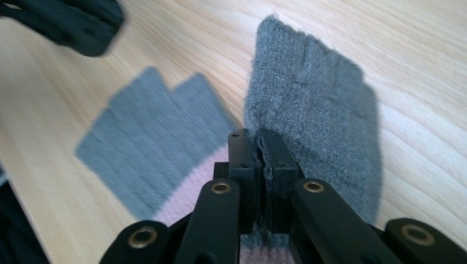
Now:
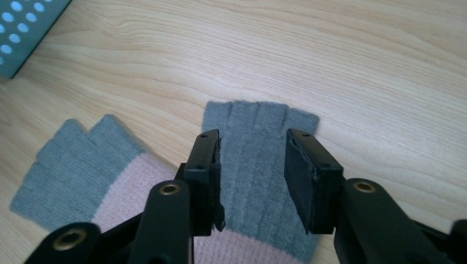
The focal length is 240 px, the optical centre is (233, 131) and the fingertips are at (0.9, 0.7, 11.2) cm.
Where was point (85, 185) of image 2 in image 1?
[161, 156]
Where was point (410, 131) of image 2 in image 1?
out of view
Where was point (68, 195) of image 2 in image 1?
[140, 161]
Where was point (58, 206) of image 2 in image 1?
[127, 170]
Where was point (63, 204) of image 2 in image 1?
[133, 169]
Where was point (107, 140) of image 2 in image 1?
[195, 107]
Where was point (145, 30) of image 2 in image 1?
out of view
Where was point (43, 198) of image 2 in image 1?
[111, 155]
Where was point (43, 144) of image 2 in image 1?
[117, 89]
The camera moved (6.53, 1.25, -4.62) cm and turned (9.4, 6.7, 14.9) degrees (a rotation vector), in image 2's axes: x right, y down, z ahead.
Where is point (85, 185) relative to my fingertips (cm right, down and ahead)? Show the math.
Same point in image 1: (161, 156)
Lens distortion: small
Corrected for the turn = (161, 156) rotated by (-9.4, -6.7, -14.9) degrees = (141, 222)
Parallax in x = 141 - 85 = 56 px
Pixels from centre = 141 - 233 = -92 px
Depth = (focal length * move right - pixels from centre * move ahead) / parallax = (240 * 6.53 - (-92) * (-4.62)) / 56 = (1567.2 - 425.04) / 56 = 1142.16 / 56 = 20.4 cm
Right of the camera = (x - centre x) * depth / focal length = (85 - 233) * 20.4 / 240 = -12.6 cm
Down from the camera = (y - centre y) * depth / focal length = (185 - 131) * 20.4 / 240 = 4.6 cm
From the fingertips = (right, down, depth) - fingertips = (-12.6, 4.6, 20.4) - (0.9, 0.7, 11.2) = (-13.5, 3.9, 9.2) cm
Would closing now pinch that exact spot? no
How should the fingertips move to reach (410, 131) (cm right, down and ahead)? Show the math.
Same point in image 1: out of view, so can't triangulate
Depth: about 16.8 cm
Right of the camera = (x - centre x) * depth / focal length = (410 - 233) * 16.8 / 240 = 12.4 cm
Down from the camera = (y - centre y) * depth / focal length = (131 - 131) * 16.8 / 240 = 0.0 cm
From the fingertips = (right, down, depth) - fingertips = (12.4, 0.0, 16.8) - (0.9, 0.7, 11.2) = (11.5, -0.7, 5.6) cm
Would closing now pinch that exact spot? no
